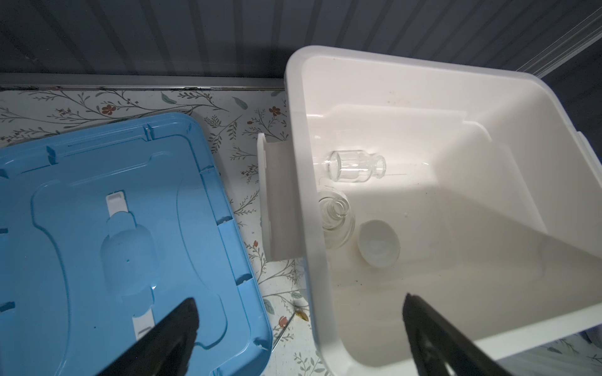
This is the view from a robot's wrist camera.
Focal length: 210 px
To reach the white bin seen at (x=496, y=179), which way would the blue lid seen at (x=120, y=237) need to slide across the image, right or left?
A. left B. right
B
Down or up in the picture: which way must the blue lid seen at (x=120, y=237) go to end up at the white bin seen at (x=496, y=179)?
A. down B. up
B
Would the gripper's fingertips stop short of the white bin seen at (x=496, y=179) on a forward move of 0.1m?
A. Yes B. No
A
